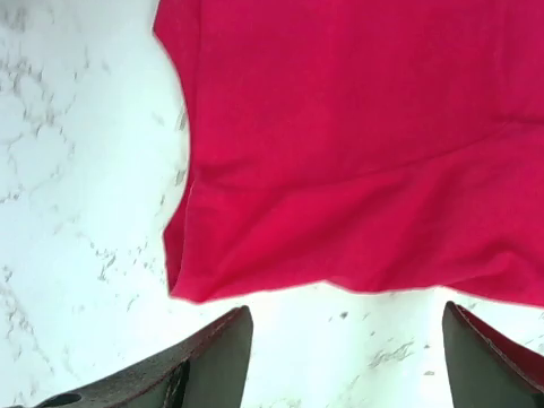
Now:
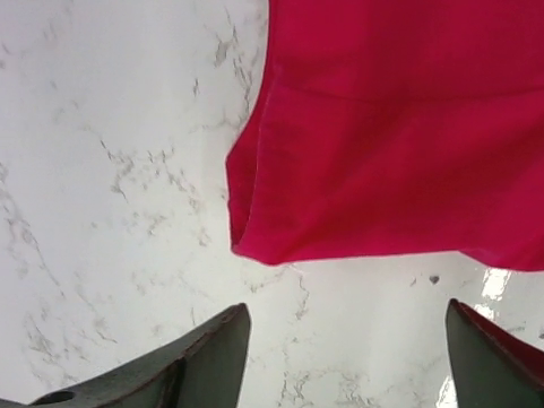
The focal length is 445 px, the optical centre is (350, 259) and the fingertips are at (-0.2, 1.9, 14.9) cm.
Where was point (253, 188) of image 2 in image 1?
[183, 248]
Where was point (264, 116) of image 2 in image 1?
[189, 202]
